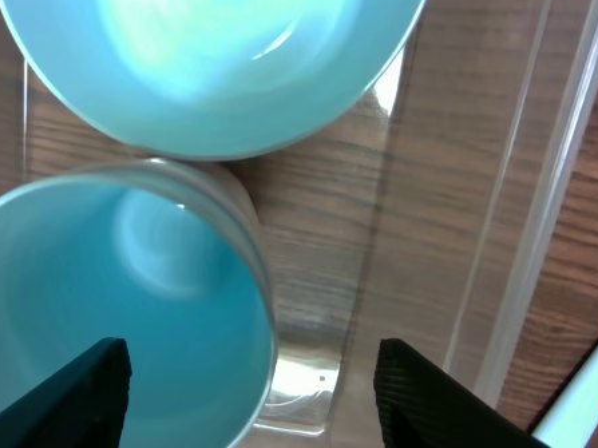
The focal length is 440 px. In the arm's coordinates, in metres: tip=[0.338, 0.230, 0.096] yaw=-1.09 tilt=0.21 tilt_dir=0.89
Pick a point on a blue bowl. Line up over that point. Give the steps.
Blue bowl: pixel (209, 59)
Spot straight below the gripper: (265, 230)
Gap right in the image: about -0.022 m
Gap up in the image: about 0.071 m
Image right, in the arm's axes = (cos(yaw), sin(yaw)) = (cos(-1.09), sin(-1.09)) = (0.462, -0.887)
Image up, in the arm's axes = (-sin(yaw), cos(yaw)) = (0.887, 0.462)
Move = gap right * image right + gap up * image up = -0.022 * (0.462, -0.887) + 0.071 * (0.887, 0.462) = (0.053, 0.052) m
Goal = tip + move = (0.338, 0.230) + (0.053, 0.052) = (0.391, 0.282) m
Length of the move = sqrt(0.053^2 + 0.052^2) = 0.074 m
Lined up already (within 0.02 m)? 0.074 >= 0.02, so no
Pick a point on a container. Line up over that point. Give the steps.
Container: pixel (407, 202)
Spot straight below the gripper: (265, 230)
Gap right in the image: about 0.060 m
Gap up in the image: about 0.015 m
Image right, in the arm's axes = (cos(yaw), sin(yaw)) = (cos(-1.09), sin(-1.09)) = (0.462, -0.887)
Image up, in the arm's axes = (-sin(yaw), cos(yaw)) = (0.887, 0.462)
Move = gap right * image right + gap up * image up = 0.060 * (0.462, -0.887) + 0.015 * (0.887, 0.462) = (0.041, -0.046) m
Goal = tip + move = (0.338, 0.230) + (0.041, -0.046) = (0.379, 0.184) m
Length of the move = sqrt(0.041^2 + (-0.046)^2) = 0.062 m
Lined up already (within 0.02 m)? 0.062 >= 0.02, so no
